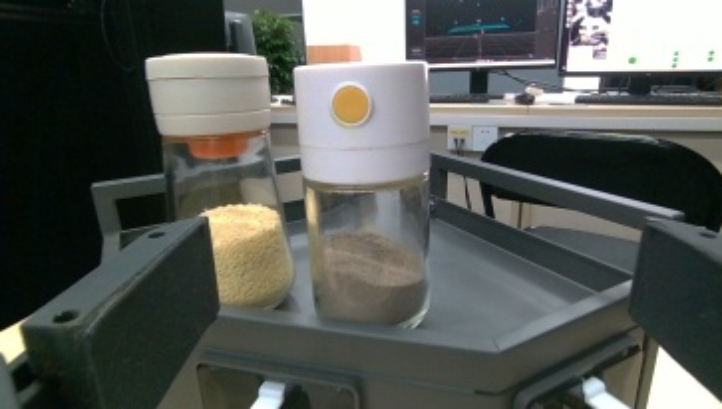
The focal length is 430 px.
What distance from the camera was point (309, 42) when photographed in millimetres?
4173

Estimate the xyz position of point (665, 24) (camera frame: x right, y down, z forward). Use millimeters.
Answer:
(1052, -623, 1432)

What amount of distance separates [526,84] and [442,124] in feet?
1.95

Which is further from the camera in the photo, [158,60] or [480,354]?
[158,60]

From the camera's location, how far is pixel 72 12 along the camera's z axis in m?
1.37

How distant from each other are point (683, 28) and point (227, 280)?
178.0cm

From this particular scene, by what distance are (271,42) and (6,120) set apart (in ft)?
8.46

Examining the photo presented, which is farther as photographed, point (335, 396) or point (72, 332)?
point (335, 396)

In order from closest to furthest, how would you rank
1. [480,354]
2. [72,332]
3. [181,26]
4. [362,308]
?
[72,332]
[480,354]
[362,308]
[181,26]

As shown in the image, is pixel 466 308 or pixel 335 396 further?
pixel 466 308

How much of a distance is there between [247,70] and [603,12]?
1.70m

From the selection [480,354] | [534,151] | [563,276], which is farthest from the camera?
[534,151]

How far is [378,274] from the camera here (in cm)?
21.2

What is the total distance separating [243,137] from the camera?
23.9 cm

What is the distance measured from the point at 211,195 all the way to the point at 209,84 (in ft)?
0.19

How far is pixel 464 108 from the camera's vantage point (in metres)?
1.53

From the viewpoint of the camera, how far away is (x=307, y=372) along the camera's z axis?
174 mm

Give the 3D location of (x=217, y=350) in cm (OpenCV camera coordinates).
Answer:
(-6.1, 6.3, 18.9)

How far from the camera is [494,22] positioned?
1698 mm

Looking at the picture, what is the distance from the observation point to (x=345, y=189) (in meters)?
0.20

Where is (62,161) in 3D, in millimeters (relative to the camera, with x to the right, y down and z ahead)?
(-925, -133, 1385)

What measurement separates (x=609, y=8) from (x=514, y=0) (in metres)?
0.34

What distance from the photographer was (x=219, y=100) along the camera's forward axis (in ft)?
0.75
